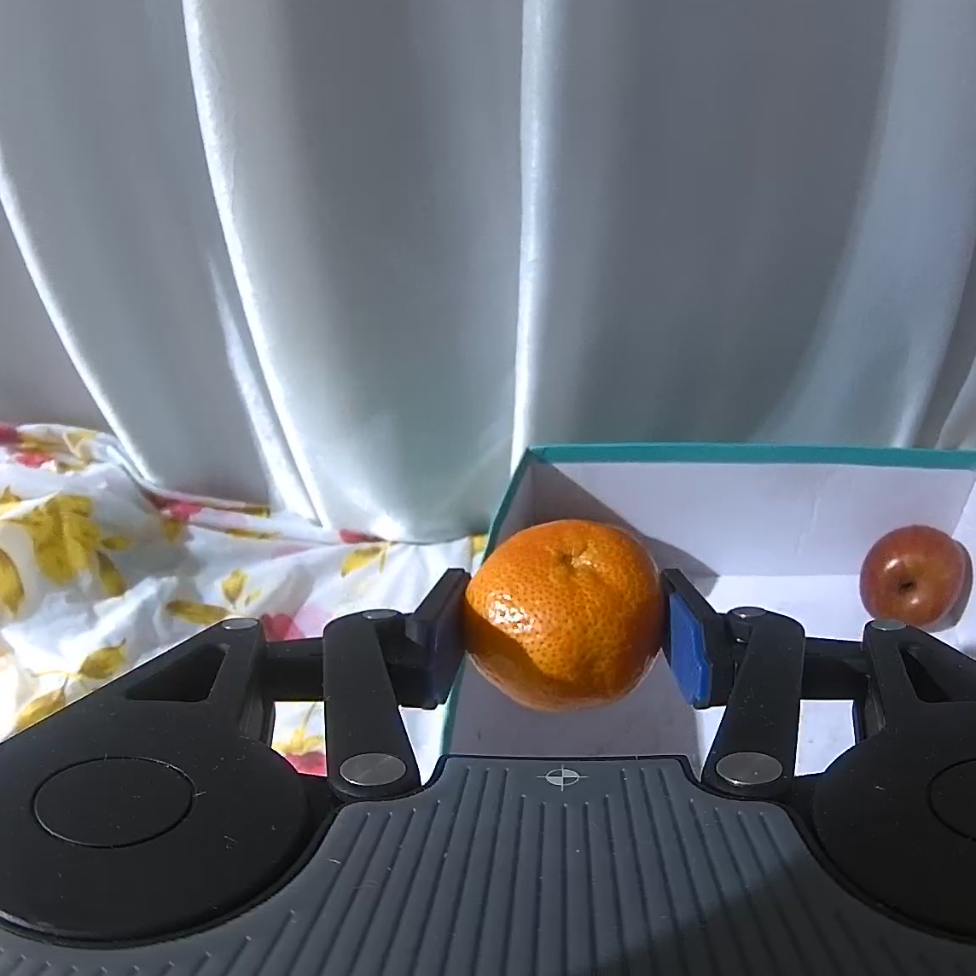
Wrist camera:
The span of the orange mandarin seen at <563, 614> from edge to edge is 4 cm.
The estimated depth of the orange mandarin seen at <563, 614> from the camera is 11 cm.
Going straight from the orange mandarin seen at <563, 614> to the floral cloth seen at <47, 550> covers 39 cm.
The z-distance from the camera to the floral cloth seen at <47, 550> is 31 cm.
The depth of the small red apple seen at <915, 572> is 32 cm.
